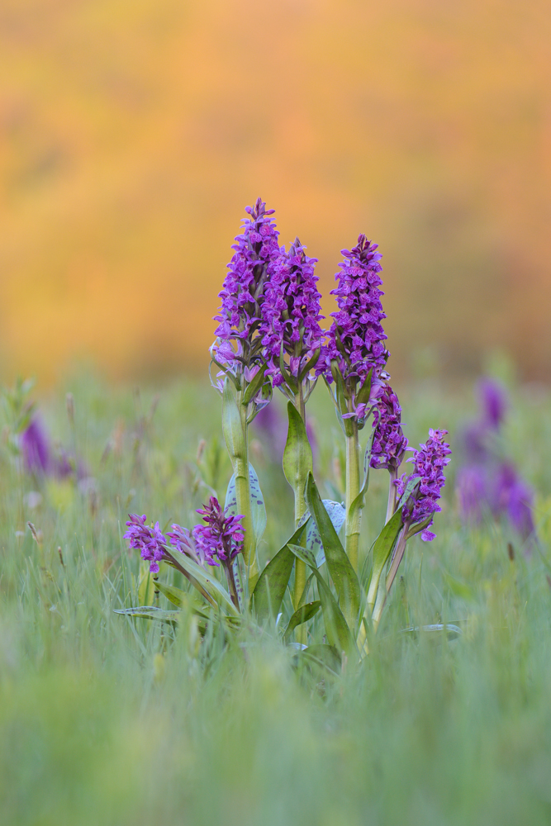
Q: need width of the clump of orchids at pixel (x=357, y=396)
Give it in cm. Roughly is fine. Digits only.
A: 20
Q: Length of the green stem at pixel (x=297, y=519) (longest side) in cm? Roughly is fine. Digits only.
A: 17
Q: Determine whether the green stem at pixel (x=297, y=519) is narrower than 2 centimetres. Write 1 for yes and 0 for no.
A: 1
